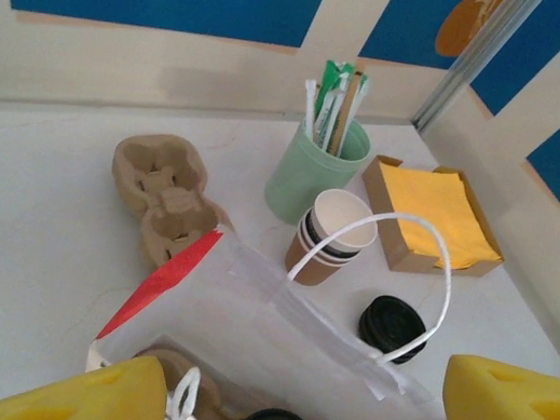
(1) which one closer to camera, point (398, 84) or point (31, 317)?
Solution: Looking at point (398, 84) and point (31, 317), what sits nearer the lens is point (31, 317).
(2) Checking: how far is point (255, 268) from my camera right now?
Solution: Relative to the camera, point (255, 268) sits at a depth of 0.301 meters.
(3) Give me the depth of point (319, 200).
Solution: Point (319, 200) is at a depth of 0.527 meters.
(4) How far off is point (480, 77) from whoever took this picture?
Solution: Point (480, 77) sits 0.888 meters from the camera.
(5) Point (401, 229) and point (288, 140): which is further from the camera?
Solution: Measured from the camera, the farther of point (401, 229) and point (288, 140) is point (288, 140).
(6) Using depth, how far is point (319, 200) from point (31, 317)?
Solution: Measured point to point, point (319, 200) and point (31, 317) are 0.346 meters apart.
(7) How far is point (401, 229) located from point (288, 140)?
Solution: The segment joining point (401, 229) and point (288, 140) has a length of 0.260 meters.
